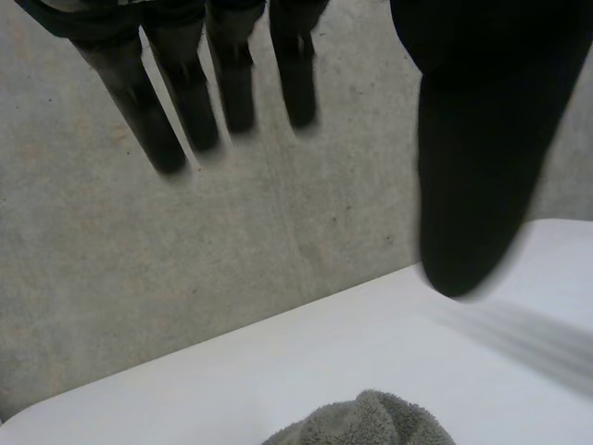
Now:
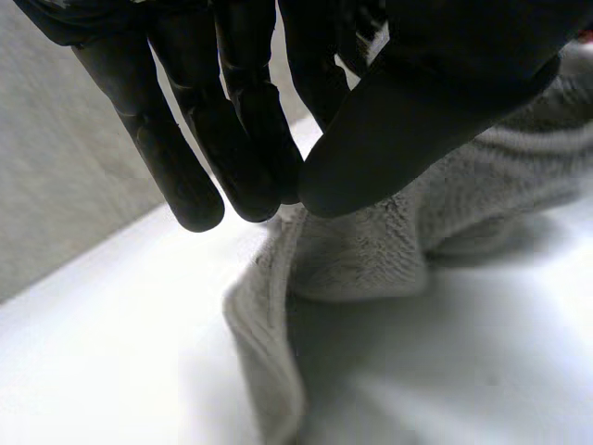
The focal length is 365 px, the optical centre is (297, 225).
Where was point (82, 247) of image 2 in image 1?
[261, 313]
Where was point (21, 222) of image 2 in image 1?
[226, 281]
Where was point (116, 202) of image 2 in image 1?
[300, 281]
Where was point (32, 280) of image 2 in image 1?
[217, 331]
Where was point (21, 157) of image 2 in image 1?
[244, 227]
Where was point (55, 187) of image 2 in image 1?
[259, 257]
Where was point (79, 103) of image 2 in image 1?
[298, 192]
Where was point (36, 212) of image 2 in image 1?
[239, 275]
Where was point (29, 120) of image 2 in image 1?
[259, 200]
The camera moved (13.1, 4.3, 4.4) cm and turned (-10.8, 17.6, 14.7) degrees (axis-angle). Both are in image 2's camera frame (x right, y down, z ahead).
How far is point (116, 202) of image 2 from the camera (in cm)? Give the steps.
Same point in image 1: (300, 281)
Lens distortion: small
With the camera's turn undone = (300, 281) rotated by (10.8, -17.6, -14.7) degrees = (192, 225)
Disparity in x = 192 - 116 = 76 px
Pixels from centre = 192 - 297 = -105 px
Depth = (focal length * move right - pixels from centre * move ahead) / disparity = (365 * 13.1 - (-105) * 4.4) / 76 = (4781.5 - (-462)) / 76 = 5243.5 / 76 = 69.0 cm
